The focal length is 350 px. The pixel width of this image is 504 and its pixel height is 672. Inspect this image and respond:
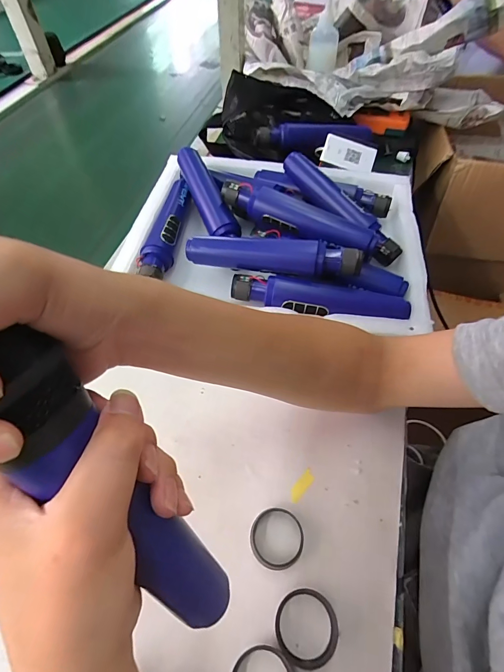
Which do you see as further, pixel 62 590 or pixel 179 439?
pixel 179 439

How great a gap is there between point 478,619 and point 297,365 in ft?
0.985

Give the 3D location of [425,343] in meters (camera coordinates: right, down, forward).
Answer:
(0.143, 0.006, 0.288)

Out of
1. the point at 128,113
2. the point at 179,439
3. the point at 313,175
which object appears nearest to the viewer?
the point at 179,439

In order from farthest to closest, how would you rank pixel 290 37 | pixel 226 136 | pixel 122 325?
pixel 290 37, pixel 226 136, pixel 122 325

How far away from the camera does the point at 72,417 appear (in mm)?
139

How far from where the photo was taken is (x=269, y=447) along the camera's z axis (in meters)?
0.331

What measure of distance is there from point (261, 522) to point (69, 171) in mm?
1037

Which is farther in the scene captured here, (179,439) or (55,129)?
(55,129)

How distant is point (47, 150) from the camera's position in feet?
2.962

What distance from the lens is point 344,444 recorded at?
13.12 inches

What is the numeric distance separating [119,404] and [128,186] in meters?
1.080

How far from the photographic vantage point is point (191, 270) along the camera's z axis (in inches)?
16.70

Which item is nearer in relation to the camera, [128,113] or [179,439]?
[179,439]

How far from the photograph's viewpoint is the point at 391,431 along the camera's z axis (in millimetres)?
340

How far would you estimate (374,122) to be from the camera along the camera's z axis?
2.090ft

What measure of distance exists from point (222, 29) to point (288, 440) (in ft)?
2.640

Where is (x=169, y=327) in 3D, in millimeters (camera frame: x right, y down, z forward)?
(-45, -5, 192)

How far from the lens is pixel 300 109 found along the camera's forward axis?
61.5cm

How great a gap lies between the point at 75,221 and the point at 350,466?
1.076 metres

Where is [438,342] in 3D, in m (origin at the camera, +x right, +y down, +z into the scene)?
(0.152, 0.005, 0.286)

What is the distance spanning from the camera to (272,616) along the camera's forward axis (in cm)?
25.7

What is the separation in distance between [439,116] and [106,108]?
812 mm
